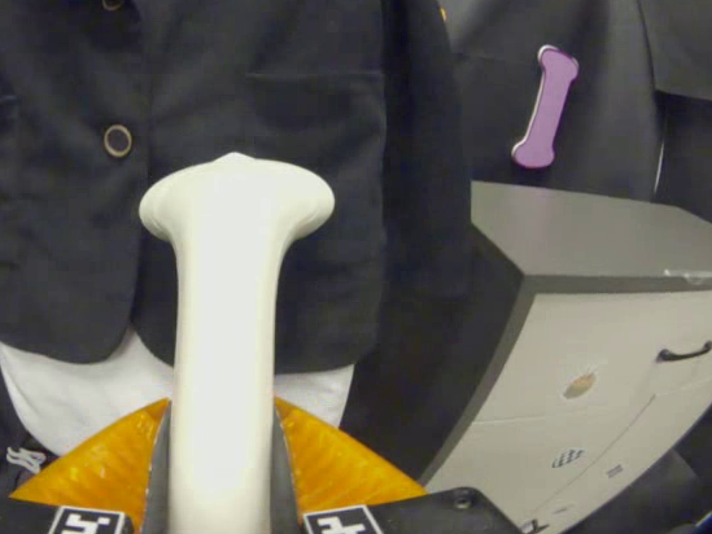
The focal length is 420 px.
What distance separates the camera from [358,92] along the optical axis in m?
0.263

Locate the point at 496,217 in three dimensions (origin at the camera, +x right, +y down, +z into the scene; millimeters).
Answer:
(139, -51, 388)

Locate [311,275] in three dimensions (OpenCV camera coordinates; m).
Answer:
(-0.029, 0.006, 0.280)

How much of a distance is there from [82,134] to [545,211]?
45.2 cm

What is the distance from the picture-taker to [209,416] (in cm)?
11.2

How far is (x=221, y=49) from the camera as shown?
231mm

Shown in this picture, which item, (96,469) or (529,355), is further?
(529,355)

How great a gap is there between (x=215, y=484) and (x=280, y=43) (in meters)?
0.281

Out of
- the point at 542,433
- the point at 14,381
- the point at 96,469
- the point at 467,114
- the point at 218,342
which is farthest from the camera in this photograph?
the point at 467,114

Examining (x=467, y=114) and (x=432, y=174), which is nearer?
(x=432, y=174)

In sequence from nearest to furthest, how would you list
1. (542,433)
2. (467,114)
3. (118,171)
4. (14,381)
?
(118,171) < (14,381) < (542,433) < (467,114)

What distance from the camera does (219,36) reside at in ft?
0.747

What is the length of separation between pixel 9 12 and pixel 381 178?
0.333 meters

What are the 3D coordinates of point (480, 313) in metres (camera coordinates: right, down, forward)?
(0.101, 0.042, 0.321)

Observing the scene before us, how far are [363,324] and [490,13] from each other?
0.747 metres

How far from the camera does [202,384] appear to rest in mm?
118

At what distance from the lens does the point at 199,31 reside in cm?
22.3

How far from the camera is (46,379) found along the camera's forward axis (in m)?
0.279

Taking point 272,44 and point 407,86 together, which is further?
point 407,86

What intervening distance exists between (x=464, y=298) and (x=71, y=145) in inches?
13.07

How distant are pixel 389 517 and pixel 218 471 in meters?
0.054

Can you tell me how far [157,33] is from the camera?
0.708 feet

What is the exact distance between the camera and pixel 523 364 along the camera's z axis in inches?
12.45
